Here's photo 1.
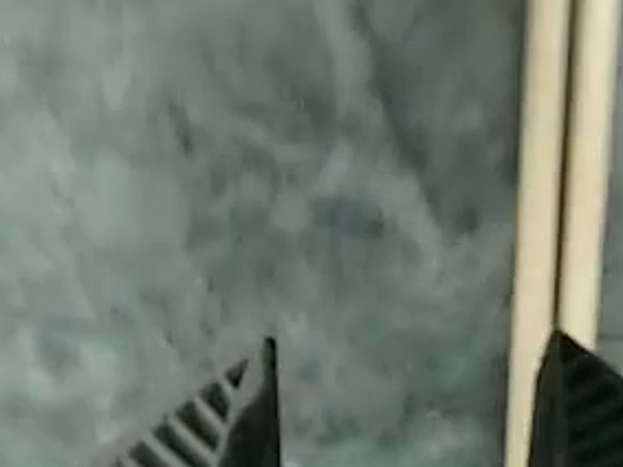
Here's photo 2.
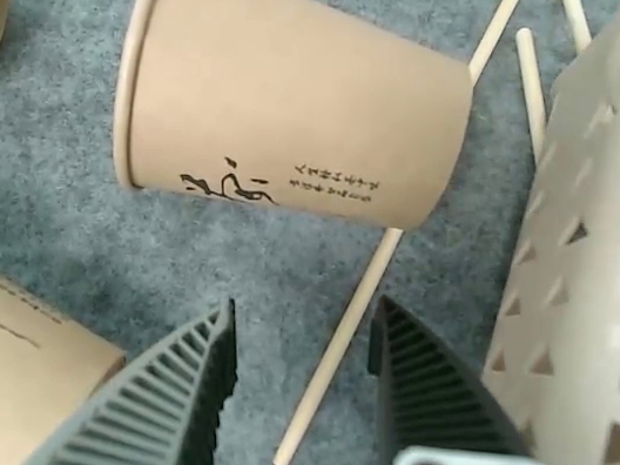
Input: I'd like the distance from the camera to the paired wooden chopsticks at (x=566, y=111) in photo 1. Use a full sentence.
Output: Along the camera's viewing axis, the paired wooden chopsticks at (x=566, y=111) in photo 1 is 15.4 centimeters out.
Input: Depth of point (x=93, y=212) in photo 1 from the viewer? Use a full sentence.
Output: The camera depth at point (x=93, y=212) in photo 1 is 15.7 centimeters.
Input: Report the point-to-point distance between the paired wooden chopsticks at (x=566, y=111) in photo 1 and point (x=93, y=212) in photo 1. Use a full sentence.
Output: The segment joining the paired wooden chopsticks at (x=566, y=111) in photo 1 and point (x=93, y=212) in photo 1 has a length of 7.6 centimeters.
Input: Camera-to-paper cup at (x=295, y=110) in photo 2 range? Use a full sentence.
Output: The distance between the lens and the paper cup at (x=295, y=110) in photo 2 is 13.2 centimeters.
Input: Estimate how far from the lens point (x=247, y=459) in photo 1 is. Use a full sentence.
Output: The estimated depth of point (x=247, y=459) in photo 1 from the camera is 11.2 centimeters.
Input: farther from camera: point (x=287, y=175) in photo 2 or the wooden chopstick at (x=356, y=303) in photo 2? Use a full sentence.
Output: Comparing the wooden chopstick at (x=356, y=303) in photo 2 and point (x=287, y=175) in photo 2, the more distant object is the wooden chopstick at (x=356, y=303) in photo 2.
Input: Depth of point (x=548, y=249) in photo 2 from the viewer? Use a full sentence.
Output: Seen from the camera, point (x=548, y=249) in photo 2 lies at a depth of 14.7 centimeters.
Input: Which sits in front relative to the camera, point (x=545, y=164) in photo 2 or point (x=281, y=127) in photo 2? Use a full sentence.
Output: Between point (x=281, y=127) in photo 2 and point (x=545, y=164) in photo 2, the nearer to the camera turns out to be point (x=281, y=127) in photo 2.
